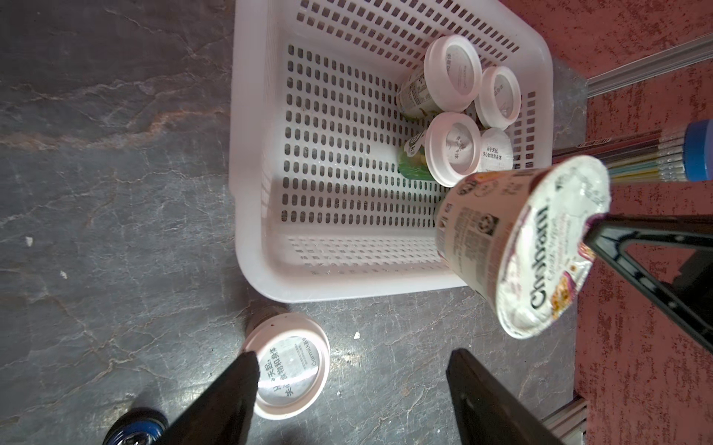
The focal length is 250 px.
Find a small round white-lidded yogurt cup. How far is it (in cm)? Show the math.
Position in the image: (442, 87)
Edges: (421, 67), (470, 102)
Size in pixels = √((470 − 421)² + (102 − 67)²) = 60 px
Physical size ≈ 6.4 cm
Depth = focal length × physical size ÷ size in pixels = 250 × 6.4 ÷ 60 = 26.7 cm
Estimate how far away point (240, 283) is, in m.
0.241
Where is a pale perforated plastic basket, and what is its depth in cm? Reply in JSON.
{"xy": [335, 232], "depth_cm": 28.0}
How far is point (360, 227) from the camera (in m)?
0.298
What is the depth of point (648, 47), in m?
0.512
